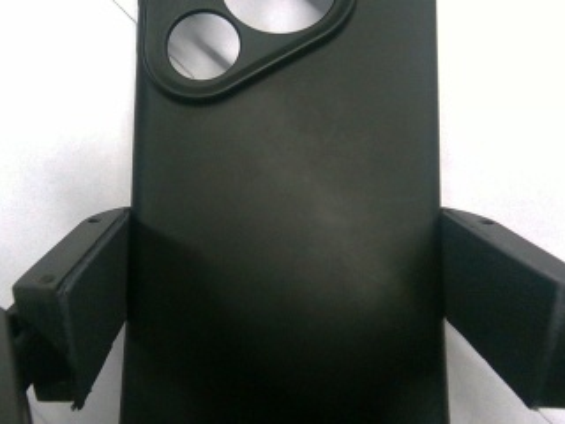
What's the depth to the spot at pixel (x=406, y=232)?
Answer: about 87 millimeters
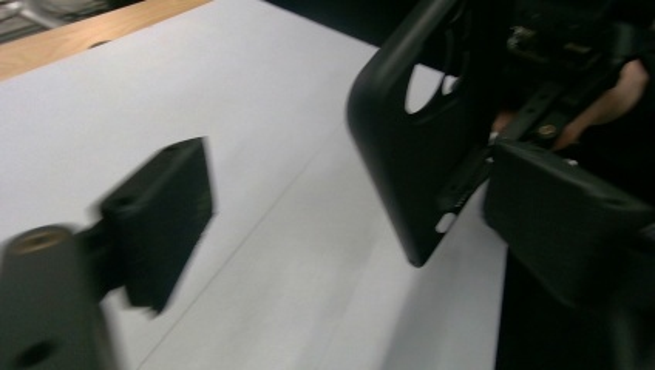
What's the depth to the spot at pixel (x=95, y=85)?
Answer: about 351 millimeters
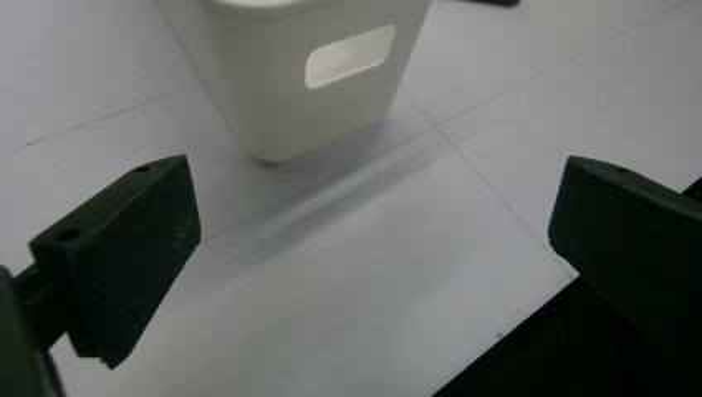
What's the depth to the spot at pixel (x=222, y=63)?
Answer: about 129 millimeters
